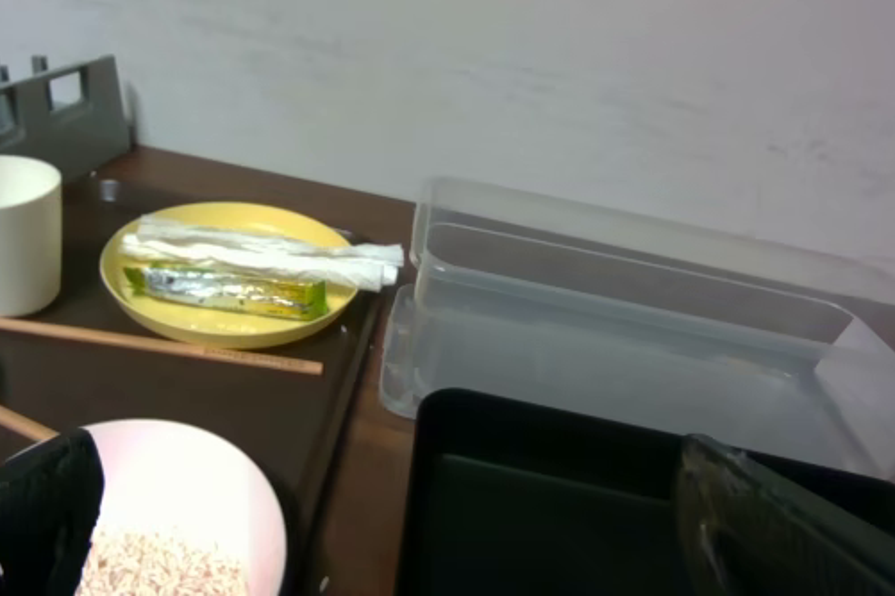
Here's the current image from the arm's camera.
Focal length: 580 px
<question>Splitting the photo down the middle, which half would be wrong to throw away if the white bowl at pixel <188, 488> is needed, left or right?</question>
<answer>left</answer>
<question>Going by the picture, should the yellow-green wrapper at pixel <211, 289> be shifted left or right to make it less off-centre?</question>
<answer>right</answer>
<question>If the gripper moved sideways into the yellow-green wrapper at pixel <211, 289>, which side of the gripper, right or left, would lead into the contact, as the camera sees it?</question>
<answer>left</answer>
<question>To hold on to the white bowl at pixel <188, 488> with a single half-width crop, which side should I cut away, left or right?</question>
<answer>right</answer>
